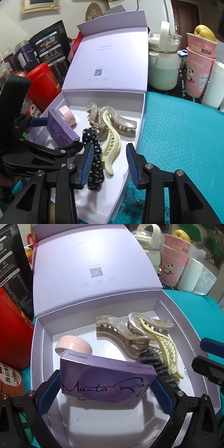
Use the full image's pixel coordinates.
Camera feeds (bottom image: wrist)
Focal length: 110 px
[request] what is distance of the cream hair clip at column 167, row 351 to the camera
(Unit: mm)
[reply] Approx. 132 millimetres.
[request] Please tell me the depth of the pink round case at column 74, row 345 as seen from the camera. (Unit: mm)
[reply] Approx. 117 millimetres.
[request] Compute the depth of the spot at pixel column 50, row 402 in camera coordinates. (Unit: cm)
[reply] Approx. 6.6 centimetres.
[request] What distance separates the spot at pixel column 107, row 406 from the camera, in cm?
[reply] Approx. 12.1 centimetres.
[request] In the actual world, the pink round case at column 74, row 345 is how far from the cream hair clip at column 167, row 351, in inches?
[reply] Approx. 4.8 inches.
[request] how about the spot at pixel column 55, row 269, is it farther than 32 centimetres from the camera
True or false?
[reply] False.
